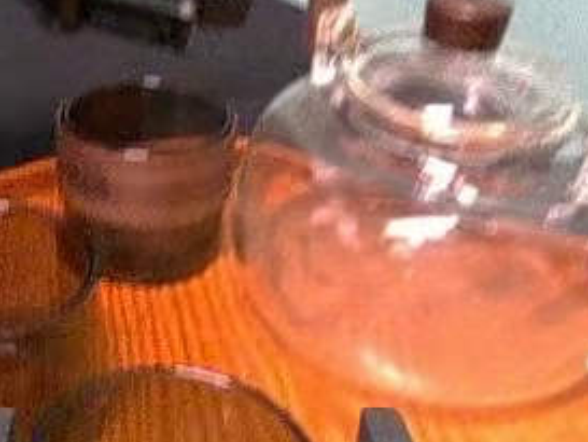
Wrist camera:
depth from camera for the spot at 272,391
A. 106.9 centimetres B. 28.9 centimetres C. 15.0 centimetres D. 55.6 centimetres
B.

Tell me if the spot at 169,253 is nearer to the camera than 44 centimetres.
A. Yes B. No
A.

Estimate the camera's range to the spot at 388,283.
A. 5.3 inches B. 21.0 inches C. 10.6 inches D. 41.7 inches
C.

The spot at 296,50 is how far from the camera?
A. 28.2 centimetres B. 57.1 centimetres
B.

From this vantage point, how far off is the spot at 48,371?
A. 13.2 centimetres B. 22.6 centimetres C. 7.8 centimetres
B.

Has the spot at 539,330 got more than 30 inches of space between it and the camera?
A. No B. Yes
A.

